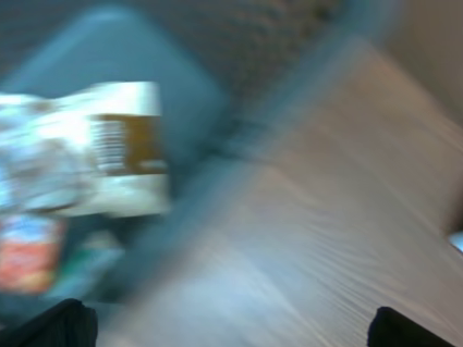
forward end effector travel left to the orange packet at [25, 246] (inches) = 9
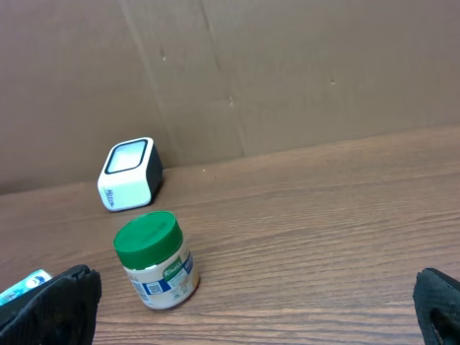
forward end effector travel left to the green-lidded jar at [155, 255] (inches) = 7
